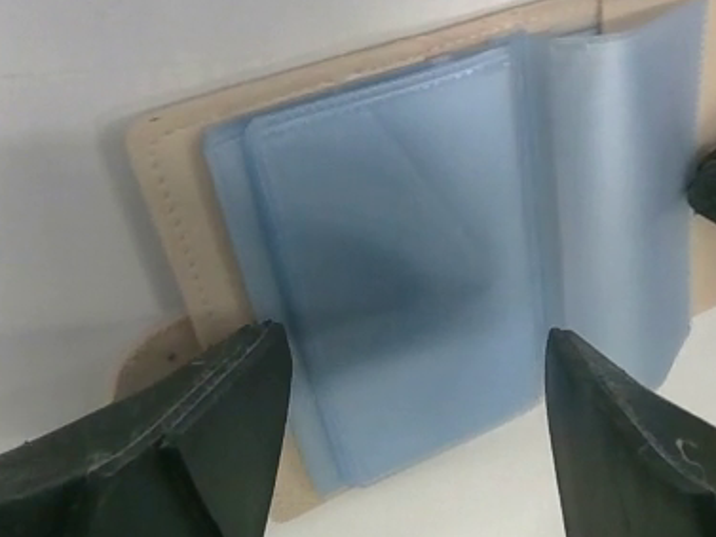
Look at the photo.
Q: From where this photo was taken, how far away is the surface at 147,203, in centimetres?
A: 13.9
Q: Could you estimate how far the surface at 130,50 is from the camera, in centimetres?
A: 12.7
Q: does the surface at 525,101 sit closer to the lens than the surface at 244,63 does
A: No.
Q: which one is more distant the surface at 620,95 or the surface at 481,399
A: surface at 481,399
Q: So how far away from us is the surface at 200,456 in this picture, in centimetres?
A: 9.9
